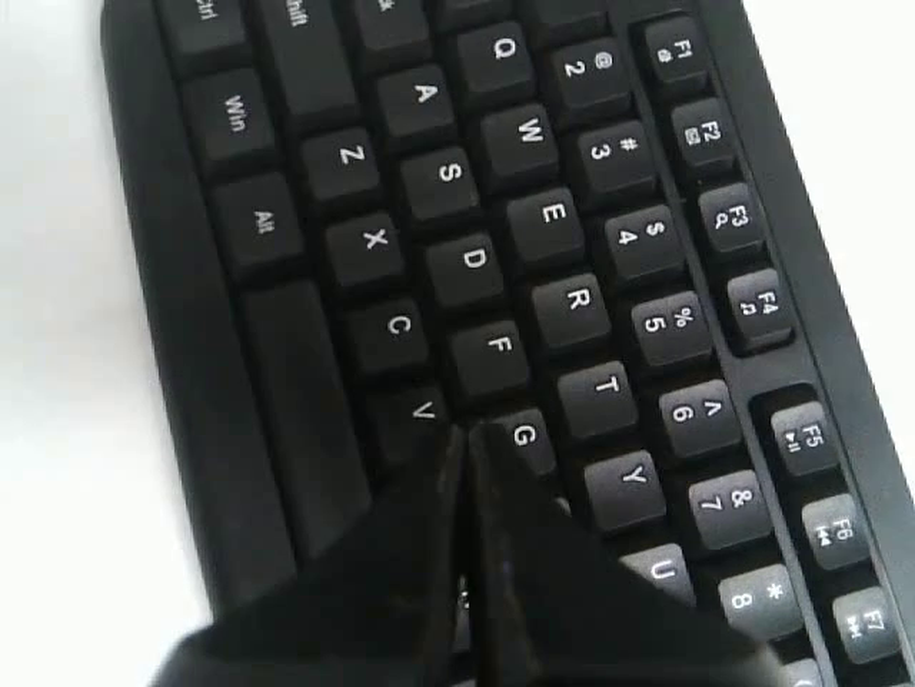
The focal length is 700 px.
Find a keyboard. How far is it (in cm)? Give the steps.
Location: (418, 215)
Opposite edges: (156, 343), (857, 343)
Apparent size = 857 - 156 = 701 px
True size ≈ 14.7 cm
Distance = focal length × true size / apparent size = 700 × 14.7 / 701 = 14.7 cm
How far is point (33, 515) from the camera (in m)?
0.15
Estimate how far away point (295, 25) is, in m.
0.15
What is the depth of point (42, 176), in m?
0.16
